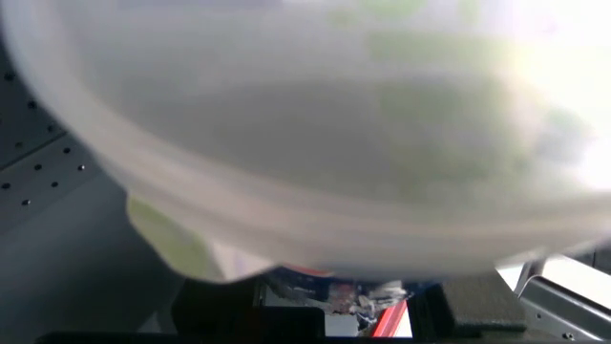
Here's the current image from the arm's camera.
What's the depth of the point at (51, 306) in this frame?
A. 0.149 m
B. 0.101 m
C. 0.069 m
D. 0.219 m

D

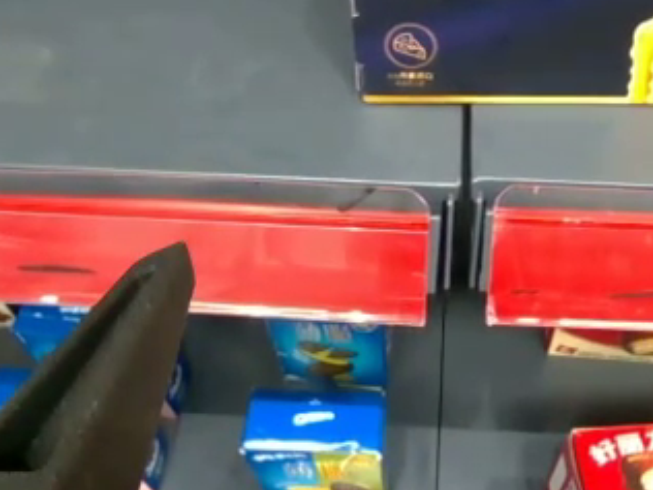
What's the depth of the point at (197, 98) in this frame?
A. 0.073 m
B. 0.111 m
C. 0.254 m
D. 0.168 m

C

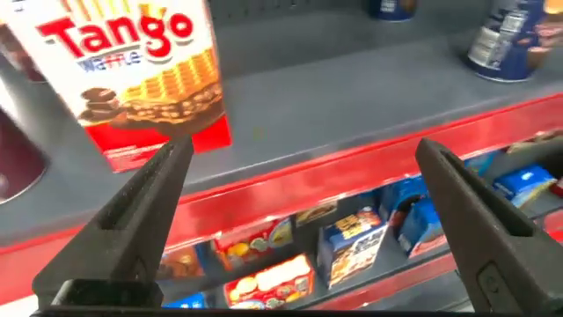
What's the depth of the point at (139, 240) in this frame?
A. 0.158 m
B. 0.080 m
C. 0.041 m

B

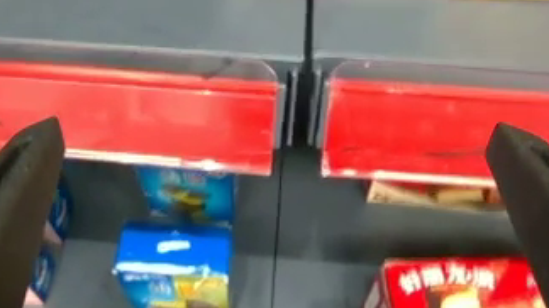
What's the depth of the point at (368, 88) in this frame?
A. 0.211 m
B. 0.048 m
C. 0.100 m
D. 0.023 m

A

